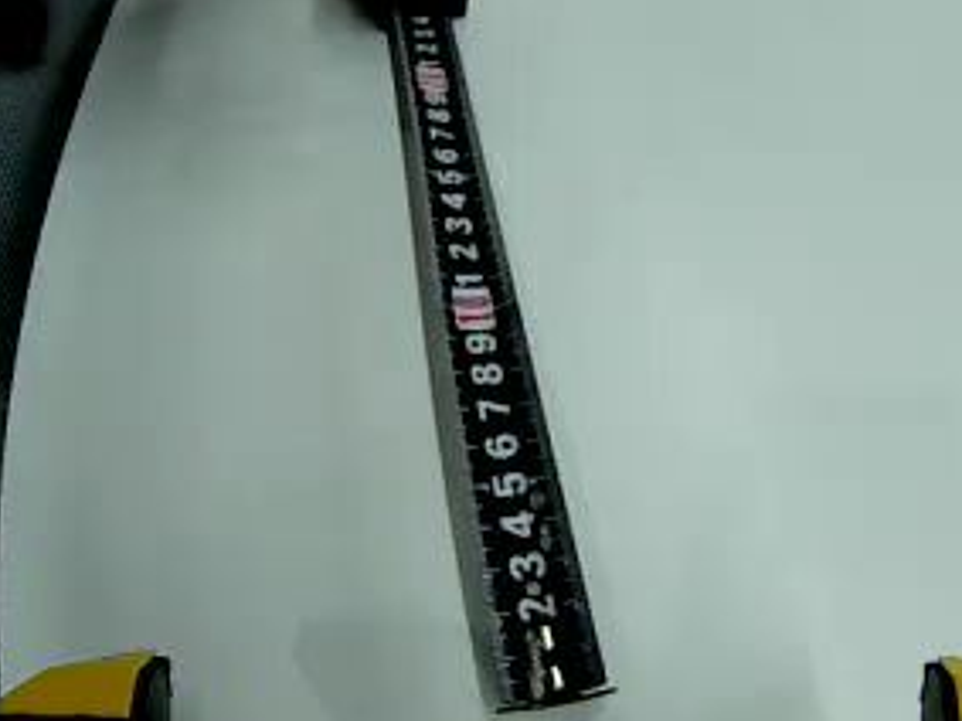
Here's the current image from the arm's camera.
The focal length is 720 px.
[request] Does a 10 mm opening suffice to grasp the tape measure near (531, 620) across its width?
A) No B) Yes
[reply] A) No
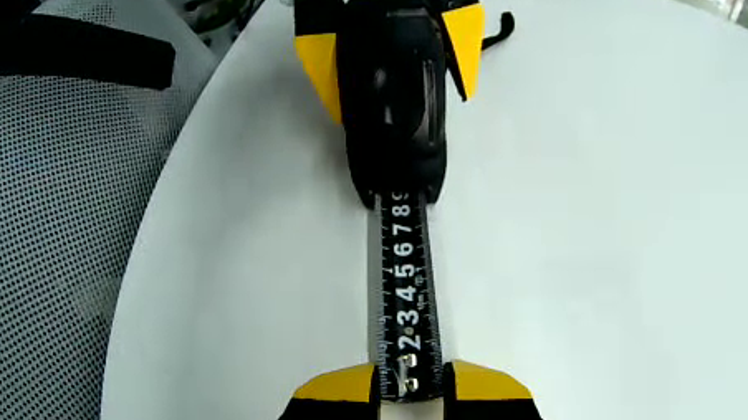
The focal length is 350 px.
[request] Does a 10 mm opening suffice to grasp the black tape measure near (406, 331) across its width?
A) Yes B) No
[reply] B) No
